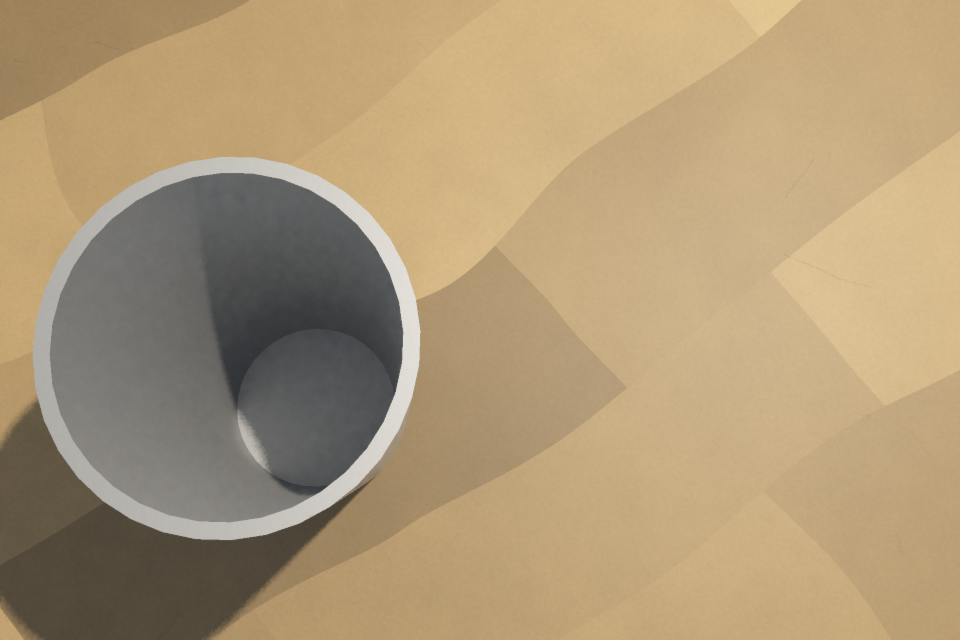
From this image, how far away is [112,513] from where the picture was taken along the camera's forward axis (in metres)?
0.314

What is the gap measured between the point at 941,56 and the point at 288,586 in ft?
0.763

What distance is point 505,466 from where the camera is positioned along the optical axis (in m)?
0.315

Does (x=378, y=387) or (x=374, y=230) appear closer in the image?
(x=374, y=230)

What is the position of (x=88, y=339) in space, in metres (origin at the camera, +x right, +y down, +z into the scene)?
(-0.074, 0.004, 0.224)

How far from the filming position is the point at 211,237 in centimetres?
24.2

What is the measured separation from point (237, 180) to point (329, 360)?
0.105 meters

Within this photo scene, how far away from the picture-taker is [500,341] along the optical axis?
321mm

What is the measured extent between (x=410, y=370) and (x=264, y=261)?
0.225 ft

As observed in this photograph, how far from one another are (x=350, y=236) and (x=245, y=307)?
7.0 centimetres

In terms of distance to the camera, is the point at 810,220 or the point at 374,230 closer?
the point at 374,230

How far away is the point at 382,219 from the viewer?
32.7cm

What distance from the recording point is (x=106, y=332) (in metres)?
0.231

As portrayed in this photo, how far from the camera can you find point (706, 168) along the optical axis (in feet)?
1.080

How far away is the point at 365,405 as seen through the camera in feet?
1.031

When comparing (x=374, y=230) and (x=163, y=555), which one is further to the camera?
(x=163, y=555)

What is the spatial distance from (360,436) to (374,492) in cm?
1.5

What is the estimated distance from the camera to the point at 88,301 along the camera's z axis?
0.726ft

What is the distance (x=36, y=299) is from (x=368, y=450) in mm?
160

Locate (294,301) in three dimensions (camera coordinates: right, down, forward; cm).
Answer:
(-4.6, -0.5, 29.3)

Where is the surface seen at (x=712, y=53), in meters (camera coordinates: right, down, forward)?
(0.066, -0.075, 0.335)
